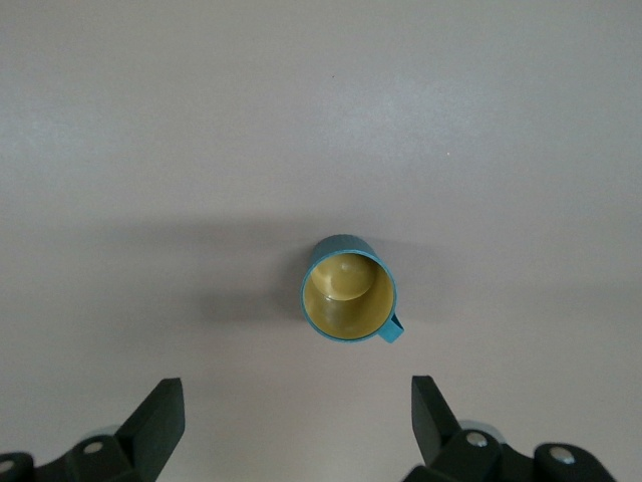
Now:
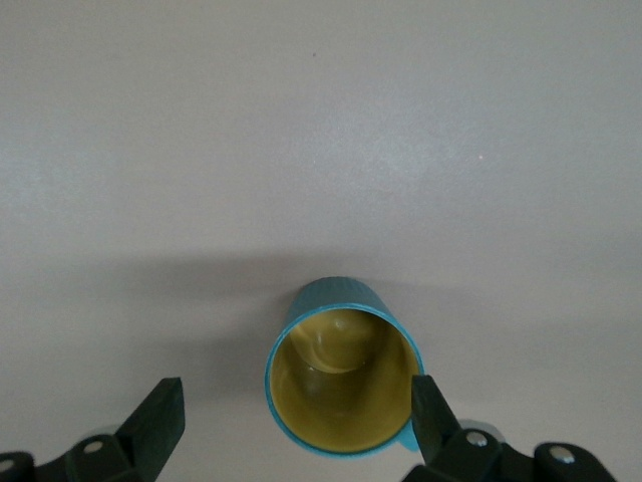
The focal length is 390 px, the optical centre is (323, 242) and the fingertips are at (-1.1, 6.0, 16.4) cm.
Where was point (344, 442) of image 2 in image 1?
[347, 334]
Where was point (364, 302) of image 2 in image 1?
[363, 250]
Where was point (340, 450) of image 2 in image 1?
[345, 338]
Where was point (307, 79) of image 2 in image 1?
[327, 94]
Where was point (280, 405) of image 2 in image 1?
[309, 313]
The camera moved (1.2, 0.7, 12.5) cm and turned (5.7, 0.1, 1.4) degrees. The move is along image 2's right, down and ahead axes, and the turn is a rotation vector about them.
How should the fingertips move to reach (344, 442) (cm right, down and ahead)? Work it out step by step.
In image 1: (347, 334)
Lens distortion: small
With the camera's turn undone = (347, 334) rotated by (-5.7, -0.1, -1.4) degrees = (350, 375)
Parallax in y = 375 - 442 = -67 px
Pixels from centre = 375 - 242 = 133 px
Depth = (focal length · move down - pixels from centre · move ahead) / parallax = (390 · 0.7 - 133 · 12.5) / (-67) = (273 - 1662.5) / (-67) = -1389.5 / (-67) = 20.7 cm
Right of the camera = (x - centre x) · depth / focal length = (344 - 323) · 20.7 / 390 = 1.1 cm
Down from the camera = (y - centre y) · depth / focal length = (442 - 242) · 20.7 / 390 = 10.6 cm
From the fingertips = (right, down, depth) - fingertips = (1.1, 10.6, 20.7) - (-1.1, 6.0, 16.4) = (2.2, 4.6, 4.3) cm
If I closed now, would that point be between the fingertips? no
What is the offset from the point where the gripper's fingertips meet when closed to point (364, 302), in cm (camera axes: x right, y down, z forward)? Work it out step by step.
In image 1: (363, 250)
Lens distortion: small
With the camera's turn undone = (363, 250) rotated by (-5.7, -0.1, -1.4) degrees = (363, 288)
Parallax in y = 288 - 302 = -14 px
Pixels from centre = 288 - 242 = 46 px
Depth = (focal length · move down - pixels from centre · move ahead) / parallax = (390 · 0.7 - 46 · 12.5) / (-14) = (273 - 575) / (-14) = -302 / (-14) = 21.6 cm
Right of the camera = (x - centre x) · depth / focal length = (364 - 323) · 21.6 / 390 = 2.3 cm
Down from the camera = (y - centre y) · depth / focal length = (302 - 242) · 21.6 / 390 = 3.3 cm
From the fingertips = (right, down, depth) - fingertips = (2.3, 3.3, 21.6) - (-1.1, 6.0, 16.4) = (3.4, -2.7, 5.2) cm
If I closed now, would that point be between the fingertips? no
